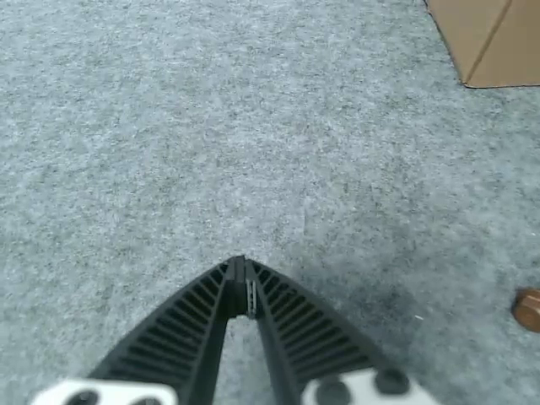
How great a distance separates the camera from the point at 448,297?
18.2 cm

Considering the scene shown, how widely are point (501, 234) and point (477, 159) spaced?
49 millimetres

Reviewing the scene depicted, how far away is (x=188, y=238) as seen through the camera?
201mm

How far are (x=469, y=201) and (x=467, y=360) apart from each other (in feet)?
0.276

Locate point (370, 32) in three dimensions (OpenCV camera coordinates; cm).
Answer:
(7.6, -12.7, 28.5)

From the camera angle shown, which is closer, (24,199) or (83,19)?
(24,199)

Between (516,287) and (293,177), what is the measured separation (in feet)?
0.407

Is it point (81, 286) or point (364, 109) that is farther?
point (364, 109)

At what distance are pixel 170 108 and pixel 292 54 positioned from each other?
0.316ft

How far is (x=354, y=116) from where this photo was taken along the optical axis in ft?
0.797

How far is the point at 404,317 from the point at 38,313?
0.174 m

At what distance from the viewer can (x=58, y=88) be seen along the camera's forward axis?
26.2 centimetres

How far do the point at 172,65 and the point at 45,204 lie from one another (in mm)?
127

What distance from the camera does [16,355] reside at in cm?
17.3

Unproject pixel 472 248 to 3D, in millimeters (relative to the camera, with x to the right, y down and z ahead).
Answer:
(104, 23, 194)

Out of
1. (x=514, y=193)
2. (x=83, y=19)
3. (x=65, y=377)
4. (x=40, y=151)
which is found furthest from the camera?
(x=83, y=19)

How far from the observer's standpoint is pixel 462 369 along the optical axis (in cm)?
16.6

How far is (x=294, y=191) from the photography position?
214mm

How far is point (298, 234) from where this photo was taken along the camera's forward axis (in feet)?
0.658

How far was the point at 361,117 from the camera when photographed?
0.793 feet

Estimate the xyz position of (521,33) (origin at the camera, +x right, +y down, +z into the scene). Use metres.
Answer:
(0.148, -0.099, 0.222)

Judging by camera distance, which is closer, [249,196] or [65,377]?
[65,377]

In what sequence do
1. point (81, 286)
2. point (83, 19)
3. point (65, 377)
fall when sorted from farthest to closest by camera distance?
1. point (83, 19)
2. point (81, 286)
3. point (65, 377)
